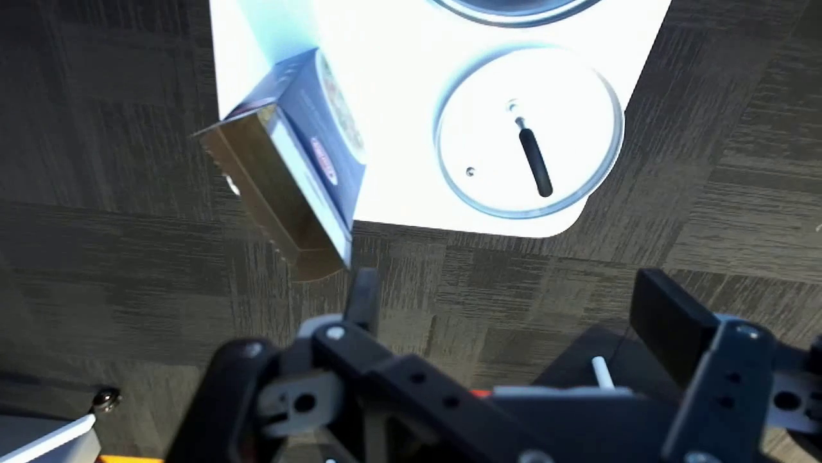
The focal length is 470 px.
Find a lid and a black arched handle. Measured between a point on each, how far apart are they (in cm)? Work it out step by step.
Lid: pixel (541, 163), depth ≈ 34.9 cm
Black arched handle: pixel (526, 136), depth ≈ 35.1 cm
Gap in the image plane ≈ 2.3 cm
Depth gap = 35.1 - 34.9 = 0.2 cm
Distance = √(gap in the image plane² + depth gap²) = √(2.3² + 0.2²) = 2.3 cm
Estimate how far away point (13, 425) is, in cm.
172.3
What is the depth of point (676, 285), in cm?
14.1
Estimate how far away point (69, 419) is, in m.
1.756
